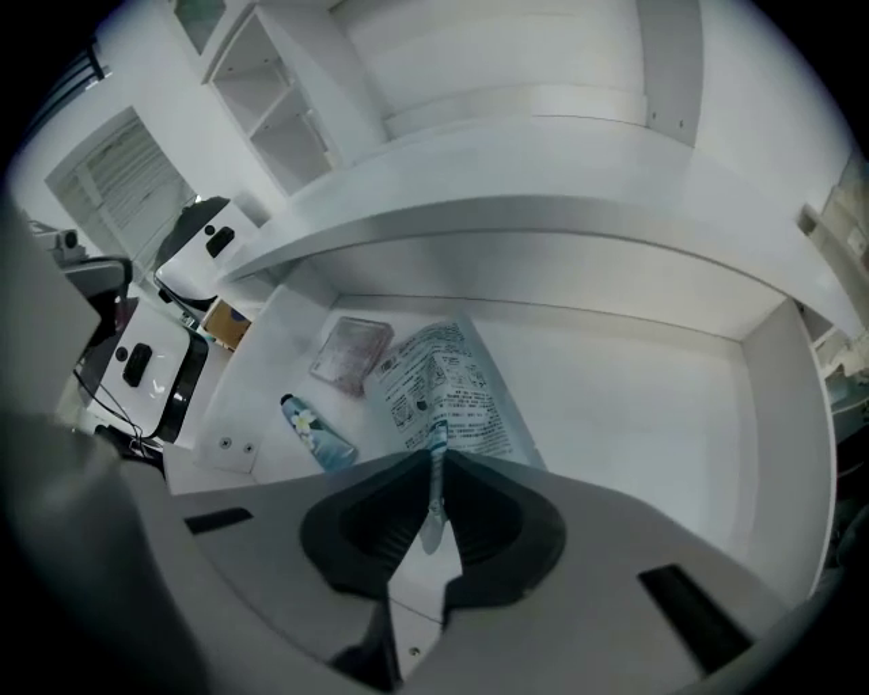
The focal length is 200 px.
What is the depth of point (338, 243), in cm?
11.9
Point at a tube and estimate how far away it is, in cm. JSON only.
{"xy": [315, 433], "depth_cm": 17.3}
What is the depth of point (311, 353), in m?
0.252
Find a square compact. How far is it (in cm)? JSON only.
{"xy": [350, 352], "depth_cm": 21.6}
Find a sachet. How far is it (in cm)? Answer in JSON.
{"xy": [447, 387], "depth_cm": 13.2}
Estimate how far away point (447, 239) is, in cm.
16.2
